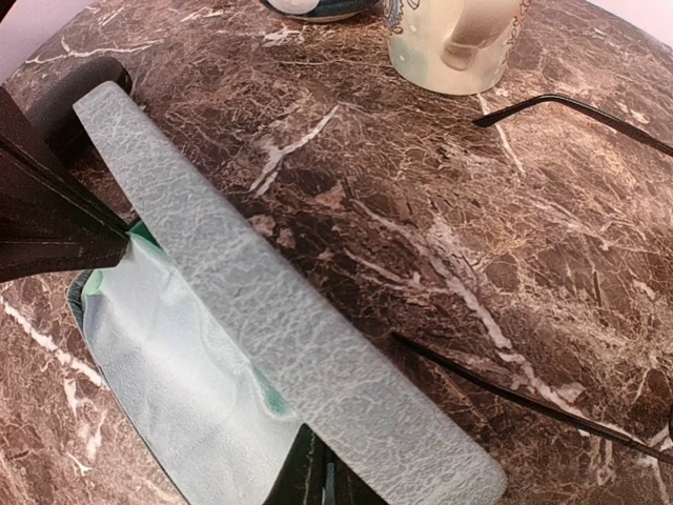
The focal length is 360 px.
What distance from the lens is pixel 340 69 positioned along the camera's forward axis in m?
0.20

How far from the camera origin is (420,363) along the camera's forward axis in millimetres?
132

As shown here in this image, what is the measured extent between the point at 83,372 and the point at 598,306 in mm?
246

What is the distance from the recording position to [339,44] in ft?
0.71

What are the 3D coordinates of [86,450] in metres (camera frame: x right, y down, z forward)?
(-0.115, 0.095, 0.129)

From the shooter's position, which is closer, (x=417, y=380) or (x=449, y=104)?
(x=417, y=380)

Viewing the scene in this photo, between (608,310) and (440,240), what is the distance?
88 millimetres

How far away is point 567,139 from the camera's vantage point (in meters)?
0.17

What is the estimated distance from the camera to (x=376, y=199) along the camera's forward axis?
0.16 meters

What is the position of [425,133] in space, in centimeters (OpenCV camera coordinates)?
(5.2, -6.3, 17.7)

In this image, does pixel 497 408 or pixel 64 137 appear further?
pixel 64 137

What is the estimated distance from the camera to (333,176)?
0.563 ft

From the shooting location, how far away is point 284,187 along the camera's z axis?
172mm

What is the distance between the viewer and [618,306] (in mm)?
127

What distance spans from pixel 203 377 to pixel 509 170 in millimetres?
168

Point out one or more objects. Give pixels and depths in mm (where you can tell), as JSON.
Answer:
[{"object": "pale cloth", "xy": [179, 389], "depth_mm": 129}, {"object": "black oval case", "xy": [72, 97]}]

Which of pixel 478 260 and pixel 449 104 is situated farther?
pixel 449 104

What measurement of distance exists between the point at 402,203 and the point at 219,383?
0.359 ft
